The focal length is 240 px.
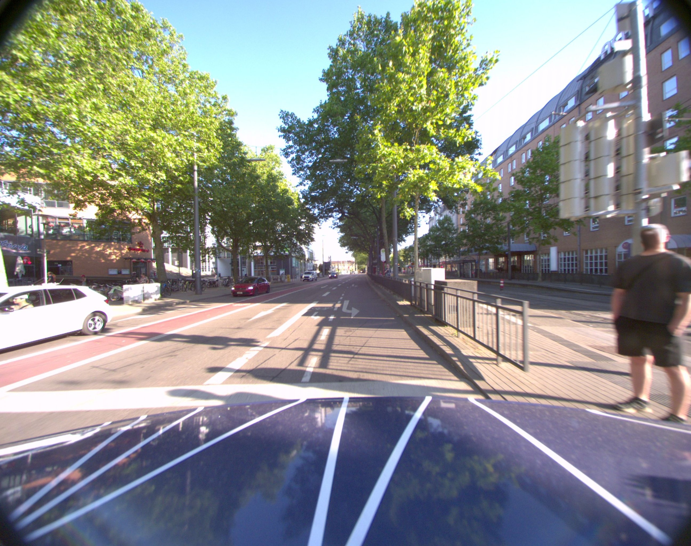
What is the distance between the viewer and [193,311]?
38.3 feet

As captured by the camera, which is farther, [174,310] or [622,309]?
[174,310]

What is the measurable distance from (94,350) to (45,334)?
1.12 metres

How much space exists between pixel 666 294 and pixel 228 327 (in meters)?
8.82

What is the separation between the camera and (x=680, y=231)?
2173 centimetres

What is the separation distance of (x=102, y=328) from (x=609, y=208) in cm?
1160

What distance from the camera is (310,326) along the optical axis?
296 inches

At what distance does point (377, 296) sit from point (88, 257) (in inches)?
1704

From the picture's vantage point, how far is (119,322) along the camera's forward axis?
9.31m

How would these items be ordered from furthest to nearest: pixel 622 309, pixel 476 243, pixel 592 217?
1. pixel 476 243
2. pixel 592 217
3. pixel 622 309

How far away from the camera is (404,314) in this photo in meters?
8.24

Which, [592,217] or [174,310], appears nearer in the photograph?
[592,217]

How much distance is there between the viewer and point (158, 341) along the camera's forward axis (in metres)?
6.44

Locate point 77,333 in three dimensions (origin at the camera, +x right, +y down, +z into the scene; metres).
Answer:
(-7.13, 1.52, 6.42)

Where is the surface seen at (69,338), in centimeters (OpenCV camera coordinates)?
(-710, 161, 621)

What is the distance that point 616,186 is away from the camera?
3.29m

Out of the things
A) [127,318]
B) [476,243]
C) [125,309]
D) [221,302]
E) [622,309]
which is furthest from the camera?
[476,243]

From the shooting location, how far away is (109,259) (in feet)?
118

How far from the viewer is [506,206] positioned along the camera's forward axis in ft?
69.5

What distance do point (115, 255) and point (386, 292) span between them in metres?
42.8

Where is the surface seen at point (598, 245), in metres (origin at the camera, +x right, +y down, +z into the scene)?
(30.27, -3.65, 29.13)

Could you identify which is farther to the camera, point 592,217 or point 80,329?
point 80,329

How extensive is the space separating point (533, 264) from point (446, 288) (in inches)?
1781
